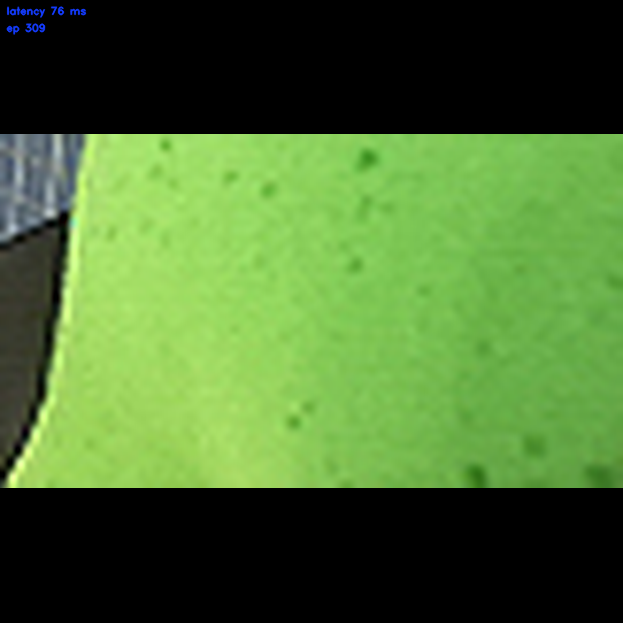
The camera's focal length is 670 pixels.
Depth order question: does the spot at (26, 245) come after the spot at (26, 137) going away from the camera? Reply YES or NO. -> NO
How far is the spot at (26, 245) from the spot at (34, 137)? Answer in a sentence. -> The distance is about 0.328 meters.
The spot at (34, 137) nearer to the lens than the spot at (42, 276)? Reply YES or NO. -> NO
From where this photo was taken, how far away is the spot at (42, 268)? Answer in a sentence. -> I'd estimate 0.477 meters.
